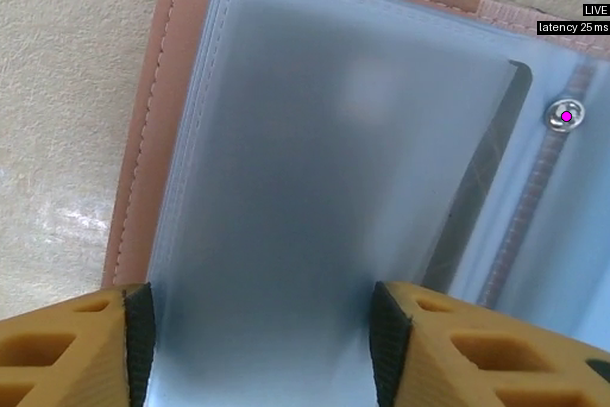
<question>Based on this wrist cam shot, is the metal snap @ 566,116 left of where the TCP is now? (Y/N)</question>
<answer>N</answer>
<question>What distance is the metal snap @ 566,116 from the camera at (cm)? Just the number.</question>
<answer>8.5</answer>
